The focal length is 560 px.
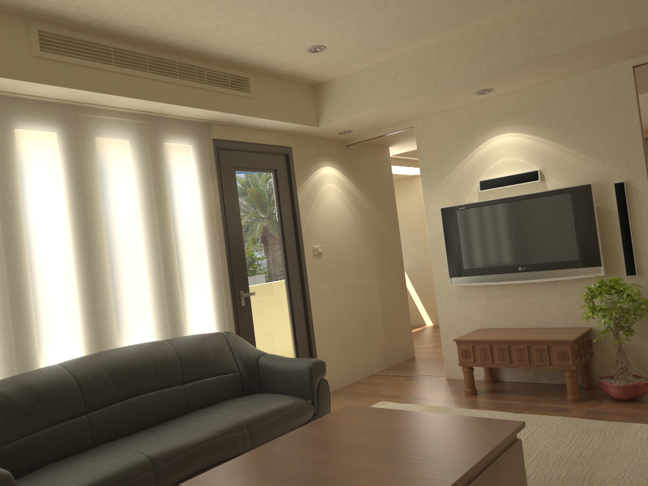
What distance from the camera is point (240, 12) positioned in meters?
3.65

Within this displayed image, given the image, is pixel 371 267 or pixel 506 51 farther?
pixel 371 267

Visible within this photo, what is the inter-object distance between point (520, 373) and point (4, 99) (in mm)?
4617

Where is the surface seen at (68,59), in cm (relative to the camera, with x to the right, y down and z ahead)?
(-161, -115, 353)

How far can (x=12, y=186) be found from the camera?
11.4 feet

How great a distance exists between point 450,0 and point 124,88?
2.31 meters

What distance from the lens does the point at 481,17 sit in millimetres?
4227

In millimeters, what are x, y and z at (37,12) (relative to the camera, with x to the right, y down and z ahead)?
(-1705, -1367, 3334)

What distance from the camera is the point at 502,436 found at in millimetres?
2455

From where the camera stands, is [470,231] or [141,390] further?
[470,231]

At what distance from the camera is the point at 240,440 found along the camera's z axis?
3290mm

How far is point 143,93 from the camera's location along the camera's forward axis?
3.95 metres

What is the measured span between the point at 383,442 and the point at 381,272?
4.02 m

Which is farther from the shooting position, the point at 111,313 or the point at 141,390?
the point at 111,313

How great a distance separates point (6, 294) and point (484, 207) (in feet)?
12.6

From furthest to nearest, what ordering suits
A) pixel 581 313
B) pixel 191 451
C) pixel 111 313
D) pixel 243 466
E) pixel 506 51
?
pixel 581 313
pixel 506 51
pixel 111 313
pixel 191 451
pixel 243 466

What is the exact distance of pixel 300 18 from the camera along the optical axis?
12.7 ft

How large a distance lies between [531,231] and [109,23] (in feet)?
12.0

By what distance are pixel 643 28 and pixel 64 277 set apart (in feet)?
13.6

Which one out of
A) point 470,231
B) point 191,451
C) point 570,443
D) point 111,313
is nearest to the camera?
point 191,451

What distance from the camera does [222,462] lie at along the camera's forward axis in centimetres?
322

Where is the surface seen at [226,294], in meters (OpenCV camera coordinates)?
(-0.82, 0.43, 4.68)

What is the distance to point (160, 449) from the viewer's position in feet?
9.70
